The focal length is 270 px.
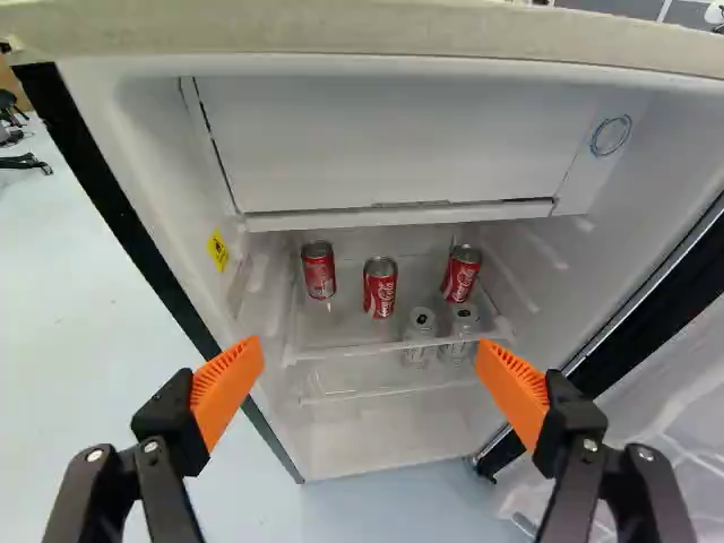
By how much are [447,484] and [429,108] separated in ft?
2.470

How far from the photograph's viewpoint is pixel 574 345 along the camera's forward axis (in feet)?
1.167

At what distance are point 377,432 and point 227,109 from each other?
714 mm

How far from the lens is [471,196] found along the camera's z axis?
0.278 meters

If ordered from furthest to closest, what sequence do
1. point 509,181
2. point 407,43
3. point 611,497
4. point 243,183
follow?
point 509,181
point 243,183
point 407,43
point 611,497

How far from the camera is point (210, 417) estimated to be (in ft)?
0.398

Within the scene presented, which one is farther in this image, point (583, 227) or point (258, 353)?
point (583, 227)

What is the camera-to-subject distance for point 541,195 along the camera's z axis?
0.292 meters

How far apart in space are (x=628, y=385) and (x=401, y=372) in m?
0.381

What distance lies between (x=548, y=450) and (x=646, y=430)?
25.5 cm

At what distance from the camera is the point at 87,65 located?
0.112m

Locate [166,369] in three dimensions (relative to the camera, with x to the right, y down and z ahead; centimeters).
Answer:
(-62.5, 26.6, 81.4)

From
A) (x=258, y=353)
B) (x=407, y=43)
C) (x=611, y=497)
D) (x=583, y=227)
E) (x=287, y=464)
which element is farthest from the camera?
(x=287, y=464)

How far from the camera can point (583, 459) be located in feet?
0.319

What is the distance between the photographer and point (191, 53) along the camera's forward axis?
115 millimetres

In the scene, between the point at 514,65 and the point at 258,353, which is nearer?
the point at 514,65

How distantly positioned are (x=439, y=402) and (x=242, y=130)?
745mm

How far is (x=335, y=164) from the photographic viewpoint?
23.2cm

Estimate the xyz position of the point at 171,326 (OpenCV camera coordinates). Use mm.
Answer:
(-702, 155, 937)

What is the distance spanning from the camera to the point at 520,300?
1.463 feet

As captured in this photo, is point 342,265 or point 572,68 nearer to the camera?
point 572,68

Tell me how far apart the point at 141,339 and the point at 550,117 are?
117.8cm

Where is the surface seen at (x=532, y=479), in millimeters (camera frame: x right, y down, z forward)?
(272, 337, 455)
